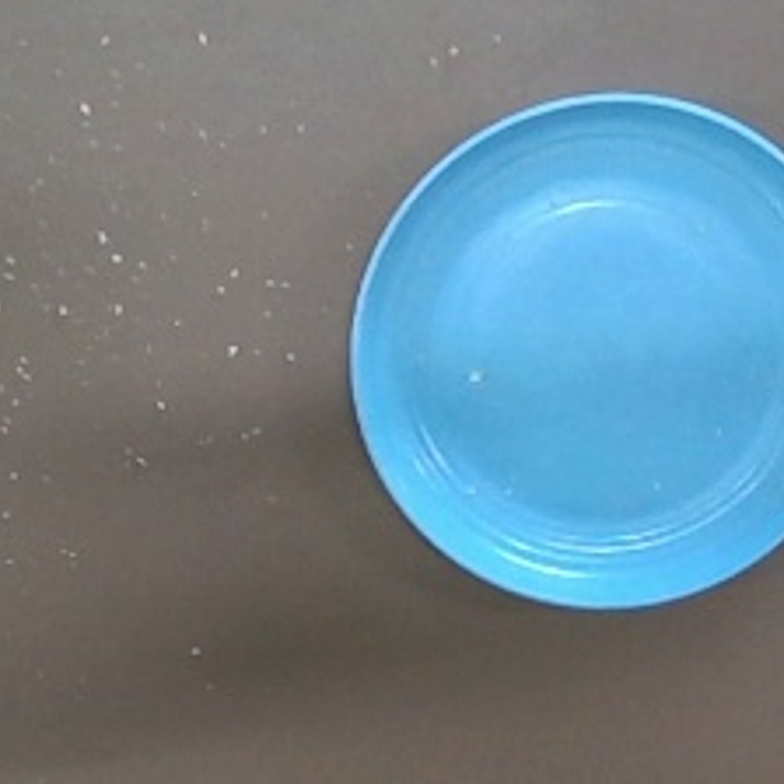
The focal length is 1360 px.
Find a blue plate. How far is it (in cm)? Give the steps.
Pixel: (610, 341)
Opposite edges: (610, 96), (610, 607)
Size in the image = 607 − 96 = 511 px
Actual size ≈ 19.6 cm
Depth = focal length × actual size / size in the image = 1360 × 19.6 / 511 = 52.2 cm
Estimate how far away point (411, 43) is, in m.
0.505
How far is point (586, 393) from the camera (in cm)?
53.6
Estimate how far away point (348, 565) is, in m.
0.558
